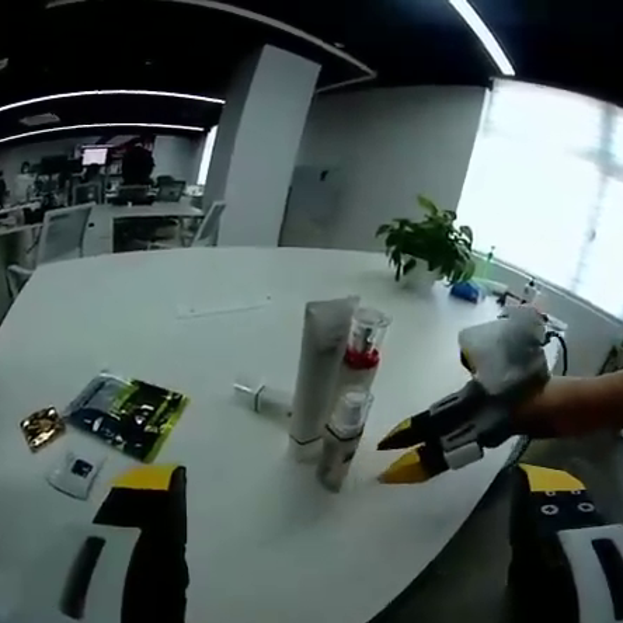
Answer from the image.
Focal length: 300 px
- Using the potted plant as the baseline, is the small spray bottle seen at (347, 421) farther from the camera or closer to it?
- closer
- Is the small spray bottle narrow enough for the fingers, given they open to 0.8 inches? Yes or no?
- no
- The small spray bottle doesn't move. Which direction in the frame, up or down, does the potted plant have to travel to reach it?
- down
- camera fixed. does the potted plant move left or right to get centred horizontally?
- left
